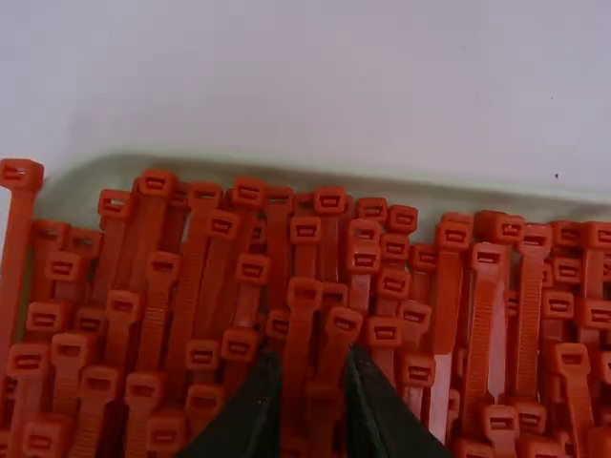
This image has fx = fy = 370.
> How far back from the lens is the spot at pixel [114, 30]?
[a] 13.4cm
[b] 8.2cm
[a] 13.4cm
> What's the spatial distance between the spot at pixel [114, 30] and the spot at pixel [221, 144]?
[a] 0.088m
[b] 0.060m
[b] 0.060m
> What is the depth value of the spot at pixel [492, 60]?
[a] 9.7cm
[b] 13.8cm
[b] 13.8cm
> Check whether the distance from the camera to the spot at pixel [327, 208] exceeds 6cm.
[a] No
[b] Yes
[b] Yes
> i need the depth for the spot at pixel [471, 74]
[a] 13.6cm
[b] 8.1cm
[a] 13.6cm
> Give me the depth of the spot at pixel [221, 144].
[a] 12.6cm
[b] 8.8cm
[a] 12.6cm
